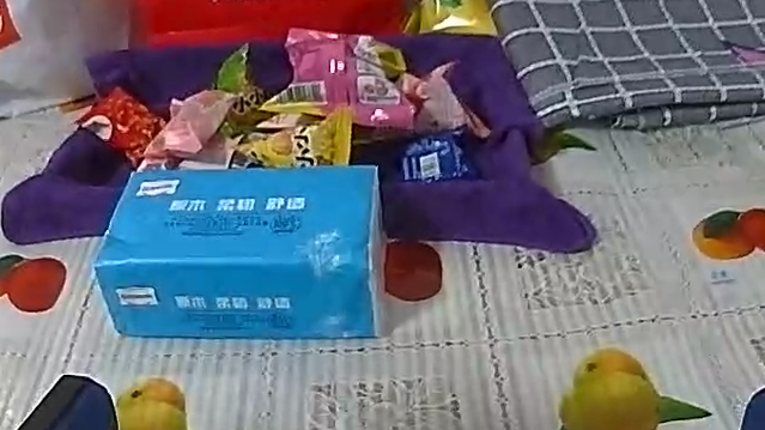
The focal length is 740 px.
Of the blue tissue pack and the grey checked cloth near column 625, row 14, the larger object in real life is the grey checked cloth.
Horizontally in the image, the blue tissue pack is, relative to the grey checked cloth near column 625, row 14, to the left.
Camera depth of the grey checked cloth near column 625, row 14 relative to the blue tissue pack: farther.
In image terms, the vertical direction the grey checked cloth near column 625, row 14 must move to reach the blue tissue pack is down.
